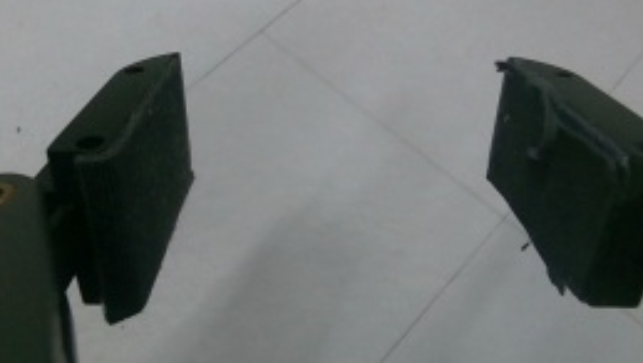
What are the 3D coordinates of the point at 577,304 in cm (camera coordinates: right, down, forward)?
(5.7, 2.7, 12.4)

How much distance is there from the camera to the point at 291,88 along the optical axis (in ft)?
0.503

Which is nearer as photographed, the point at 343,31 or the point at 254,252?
the point at 254,252

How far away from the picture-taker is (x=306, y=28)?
0.162 meters

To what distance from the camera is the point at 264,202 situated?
138mm

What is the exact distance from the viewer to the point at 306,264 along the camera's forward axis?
0.131 m

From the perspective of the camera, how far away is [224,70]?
15.7cm

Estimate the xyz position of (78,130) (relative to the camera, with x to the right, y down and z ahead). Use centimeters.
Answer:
(-3.4, -0.7, 7.4)

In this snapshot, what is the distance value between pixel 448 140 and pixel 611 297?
0.070 meters

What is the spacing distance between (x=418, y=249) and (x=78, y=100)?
10.5cm

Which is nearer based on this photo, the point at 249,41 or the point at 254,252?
the point at 254,252

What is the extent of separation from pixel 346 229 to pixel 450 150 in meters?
0.035

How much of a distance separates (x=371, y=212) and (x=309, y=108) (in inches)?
1.39

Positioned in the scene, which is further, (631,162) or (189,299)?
(189,299)

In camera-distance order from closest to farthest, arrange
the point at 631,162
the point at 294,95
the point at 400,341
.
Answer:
the point at 631,162, the point at 400,341, the point at 294,95

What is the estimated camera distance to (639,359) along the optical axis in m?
0.119

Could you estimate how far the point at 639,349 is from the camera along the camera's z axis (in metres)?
0.119

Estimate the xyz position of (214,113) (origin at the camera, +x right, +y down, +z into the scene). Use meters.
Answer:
(-0.030, -0.019, 0.151)

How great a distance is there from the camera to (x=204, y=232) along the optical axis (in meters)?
0.135

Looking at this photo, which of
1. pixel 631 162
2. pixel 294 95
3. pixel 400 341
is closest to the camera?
pixel 631 162

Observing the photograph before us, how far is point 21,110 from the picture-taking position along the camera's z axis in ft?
0.501

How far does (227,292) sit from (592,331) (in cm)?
8.2

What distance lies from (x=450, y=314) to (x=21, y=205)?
9.2 centimetres
